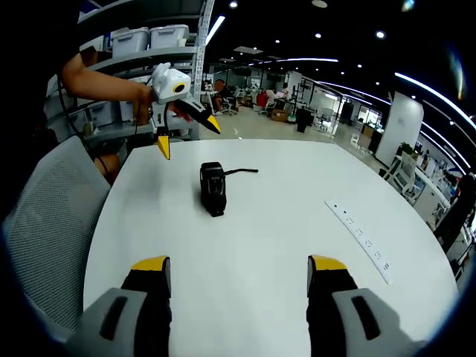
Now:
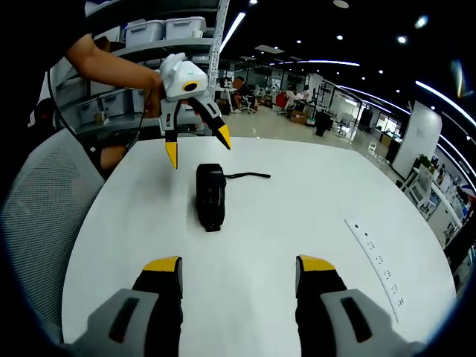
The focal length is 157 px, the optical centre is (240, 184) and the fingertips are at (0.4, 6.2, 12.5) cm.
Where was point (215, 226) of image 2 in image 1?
[220, 211]
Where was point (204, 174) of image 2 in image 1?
[206, 170]
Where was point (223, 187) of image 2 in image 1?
[224, 179]
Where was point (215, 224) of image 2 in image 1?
[219, 210]
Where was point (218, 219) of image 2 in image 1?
[221, 205]
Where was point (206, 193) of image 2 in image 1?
[212, 183]
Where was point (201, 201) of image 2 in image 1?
[207, 192]
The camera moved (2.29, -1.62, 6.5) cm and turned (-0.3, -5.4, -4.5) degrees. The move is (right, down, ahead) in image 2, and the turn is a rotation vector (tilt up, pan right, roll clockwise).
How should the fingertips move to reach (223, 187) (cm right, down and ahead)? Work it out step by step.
Same point in image 1: (224, 179)
Lens distortion: small
With the camera's turn undone = (224, 179) rotated by (0.3, 5.4, 4.5) degrees = (239, 178)
Disparity in x = 239 − 223 = 16 px
Pixels from centre = 239 − 240 = -1 px
Depth = (focal length × move right − pixels from centre × move ahead) ÷ disparity = (157 × 2.29 − (-1) × 6.5) ÷ 16 = (359.53 − (-6.5)) ÷ 16 = 366.03 ÷ 16 = 22.9 cm
Right of the camera = (x − centre x) × depth ÷ focal length = (223 − 240) × 22.9 ÷ 157 = -2.5 cm
Down from the camera = (y − centre y) × depth ÷ focal length = (187 − 184) × 22.9 ÷ 157 = 0.4 cm
From the fingertips = (right, down, depth) − fingertips = (-2.5, 0.4, 22.9) − (0.4, 6.2, 12.5) = (-2.9, -5.8, 10.4) cm
Between the fingers? no
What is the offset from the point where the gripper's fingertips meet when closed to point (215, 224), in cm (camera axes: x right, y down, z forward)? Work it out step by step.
Same point in image 1: (219, 210)
Lens distortion: small
With the camera's turn undone = (219, 210) rotated by (0.3, 5.4, 4.5) degrees = (232, 208)
Disparity in x = 232 − 215 = 17 px
Pixels from centre = 232 − 240 = -8 px
Depth = (focal length × move right − pixels from centre × move ahead) ÷ disparity = (157 × 2.29 − (-8) × 6.5) ÷ 17 = (359.53 − (-52)) ÷ 17 = 411.53 ÷ 17 = 24.2 cm
Right of the camera ≈ -3.9 cm
Down from the camera ≈ 6.4 cm
From the fingertips = (right, down, depth) − fingertips = (-3.9, 6.4, 24.2) − (0.4, 6.2, 12.5) = (-4.3, 0.2, 11.7) cm
Between the fingers? no
